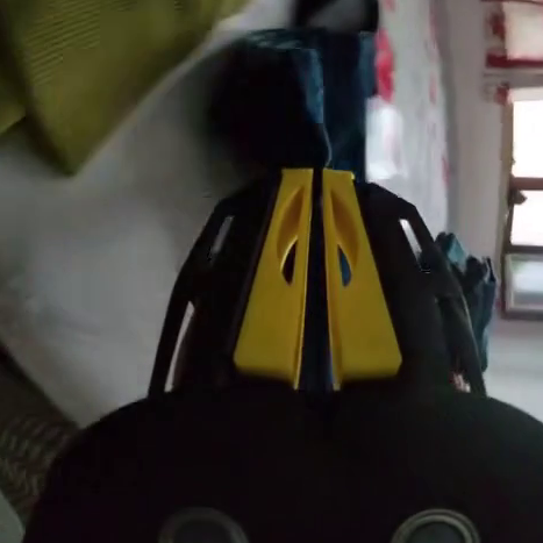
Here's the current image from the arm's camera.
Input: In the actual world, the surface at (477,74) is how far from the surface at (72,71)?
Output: 184.2 centimetres
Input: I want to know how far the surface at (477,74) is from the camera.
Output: 123.5 centimetres
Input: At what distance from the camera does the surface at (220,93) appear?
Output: 17.4 centimetres
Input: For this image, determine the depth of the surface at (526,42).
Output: 98.4 centimetres
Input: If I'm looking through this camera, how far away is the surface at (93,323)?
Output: 14.5 centimetres
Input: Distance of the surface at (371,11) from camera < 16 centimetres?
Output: nope
